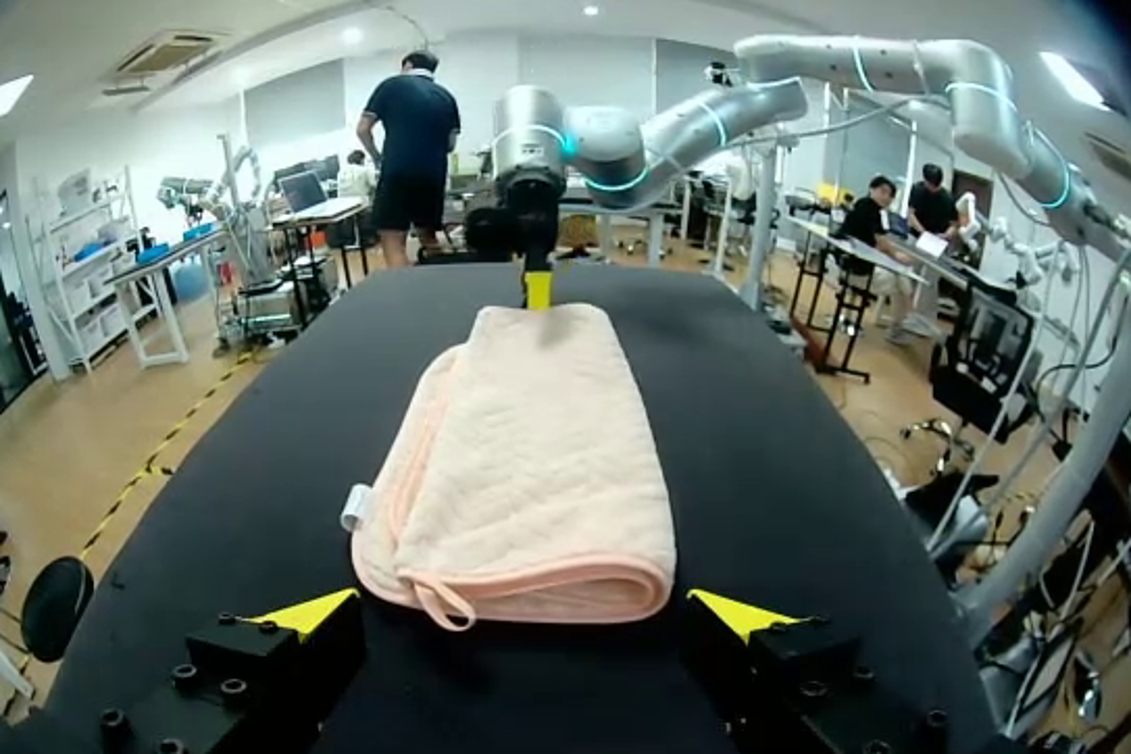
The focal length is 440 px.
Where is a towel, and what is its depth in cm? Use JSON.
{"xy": [521, 509], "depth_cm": 25.6}
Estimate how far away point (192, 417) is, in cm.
175.6
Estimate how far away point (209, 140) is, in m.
2.92
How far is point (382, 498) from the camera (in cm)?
29.2
